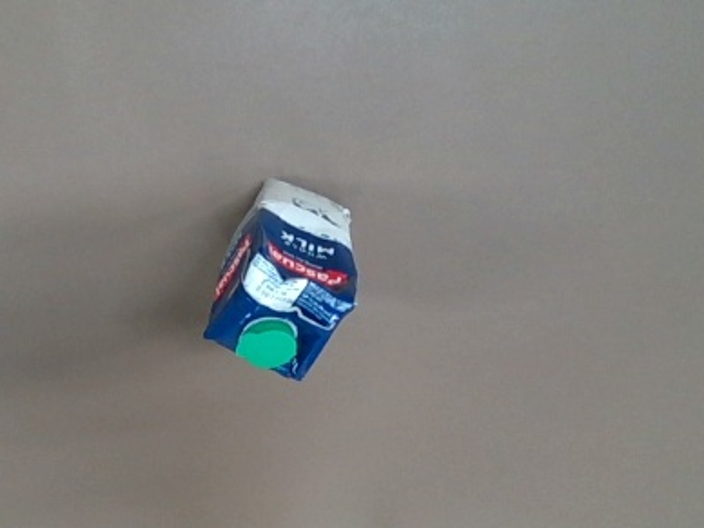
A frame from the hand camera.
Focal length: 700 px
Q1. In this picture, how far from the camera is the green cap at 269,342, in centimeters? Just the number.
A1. 39.8

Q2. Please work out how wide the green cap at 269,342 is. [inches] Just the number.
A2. 1.3

